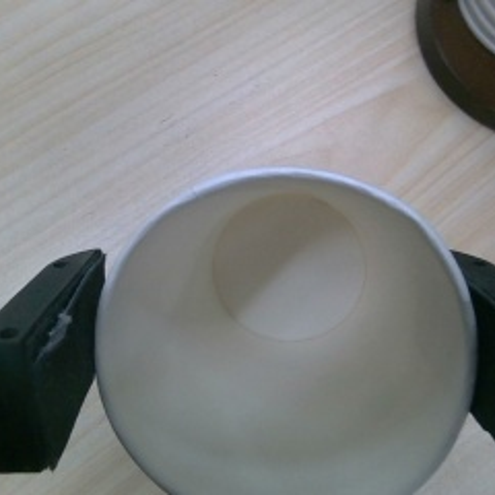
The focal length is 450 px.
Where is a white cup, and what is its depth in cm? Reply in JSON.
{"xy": [295, 407], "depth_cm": 9.3}
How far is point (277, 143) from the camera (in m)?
0.179
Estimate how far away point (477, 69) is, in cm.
17.4
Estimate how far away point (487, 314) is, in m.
0.072
